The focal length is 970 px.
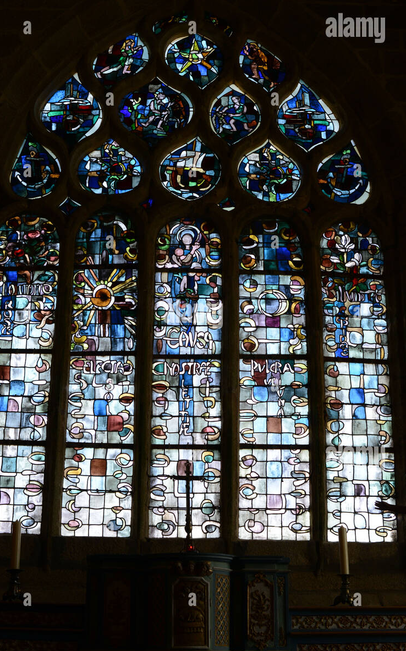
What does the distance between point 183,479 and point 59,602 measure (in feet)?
4.49

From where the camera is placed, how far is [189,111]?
30.6ft

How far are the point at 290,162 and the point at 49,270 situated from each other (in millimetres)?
2475

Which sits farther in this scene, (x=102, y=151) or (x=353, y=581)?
(x=102, y=151)

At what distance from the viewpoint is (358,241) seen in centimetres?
889

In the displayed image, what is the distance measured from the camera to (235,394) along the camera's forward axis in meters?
8.07

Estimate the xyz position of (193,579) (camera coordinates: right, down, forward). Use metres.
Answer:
(-0.06, 1.47, 5.60)

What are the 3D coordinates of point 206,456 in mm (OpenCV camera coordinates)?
(29, 1072, 7943)

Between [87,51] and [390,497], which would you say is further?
[87,51]

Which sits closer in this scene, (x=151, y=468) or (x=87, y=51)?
(x=151, y=468)

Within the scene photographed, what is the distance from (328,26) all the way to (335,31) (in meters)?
0.09

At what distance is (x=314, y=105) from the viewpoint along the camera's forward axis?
9.42 metres

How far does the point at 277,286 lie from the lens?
28.3 ft

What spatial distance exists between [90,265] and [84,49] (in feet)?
7.30

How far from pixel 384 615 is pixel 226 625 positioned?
3.43ft

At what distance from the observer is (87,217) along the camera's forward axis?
29.0 ft

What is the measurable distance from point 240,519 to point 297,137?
3.69m

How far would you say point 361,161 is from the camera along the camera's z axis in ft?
30.1

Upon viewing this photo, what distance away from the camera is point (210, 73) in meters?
9.48

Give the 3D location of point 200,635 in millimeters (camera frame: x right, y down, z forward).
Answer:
(-14, 1753, 5475)

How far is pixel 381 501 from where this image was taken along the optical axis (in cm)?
709
